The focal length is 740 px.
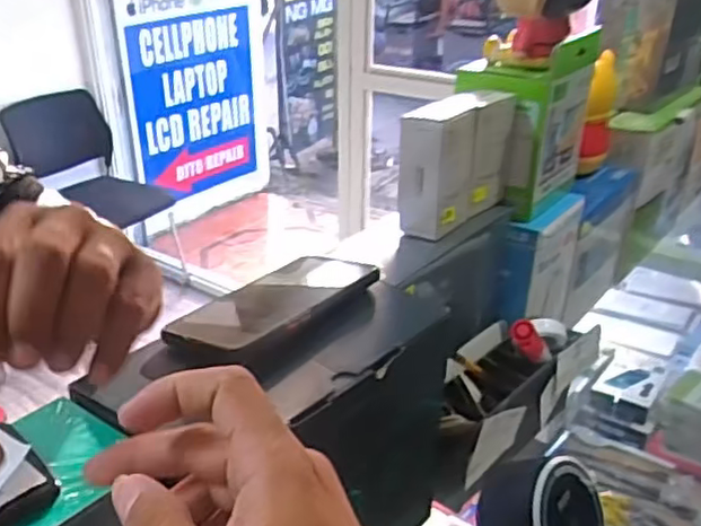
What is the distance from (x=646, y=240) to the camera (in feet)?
3.668

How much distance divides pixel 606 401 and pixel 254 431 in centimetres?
97.2

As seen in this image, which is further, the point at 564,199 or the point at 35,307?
the point at 564,199

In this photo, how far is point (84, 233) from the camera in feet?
1.087

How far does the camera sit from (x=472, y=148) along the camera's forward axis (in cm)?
68.4

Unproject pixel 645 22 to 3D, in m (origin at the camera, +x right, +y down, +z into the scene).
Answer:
(0.384, -0.313, 1.046)

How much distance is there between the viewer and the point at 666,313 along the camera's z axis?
1.515 metres

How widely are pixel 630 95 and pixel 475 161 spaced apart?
0.476 metres

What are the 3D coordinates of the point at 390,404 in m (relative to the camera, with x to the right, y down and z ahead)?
(0.027, 0.097, 0.505)

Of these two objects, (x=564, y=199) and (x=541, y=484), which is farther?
(x=564, y=199)

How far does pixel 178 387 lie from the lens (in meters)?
0.289

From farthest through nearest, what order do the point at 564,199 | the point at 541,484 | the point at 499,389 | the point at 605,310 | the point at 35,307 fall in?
the point at 605,310 → the point at 564,199 → the point at 499,389 → the point at 541,484 → the point at 35,307

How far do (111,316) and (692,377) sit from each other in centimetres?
111.5

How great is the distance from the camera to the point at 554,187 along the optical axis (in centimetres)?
77.8

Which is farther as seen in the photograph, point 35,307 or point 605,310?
point 605,310

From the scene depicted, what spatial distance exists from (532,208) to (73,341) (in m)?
0.531

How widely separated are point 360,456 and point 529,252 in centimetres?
33.5

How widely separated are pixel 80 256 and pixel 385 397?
25.4cm

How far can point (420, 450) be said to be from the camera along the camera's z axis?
1.847 feet

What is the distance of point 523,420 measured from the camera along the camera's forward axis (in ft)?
2.240

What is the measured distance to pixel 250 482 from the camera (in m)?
0.262

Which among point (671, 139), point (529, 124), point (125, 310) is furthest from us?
point (671, 139)

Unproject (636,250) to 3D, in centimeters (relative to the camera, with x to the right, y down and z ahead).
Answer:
(40.4, -1.6, 110.1)
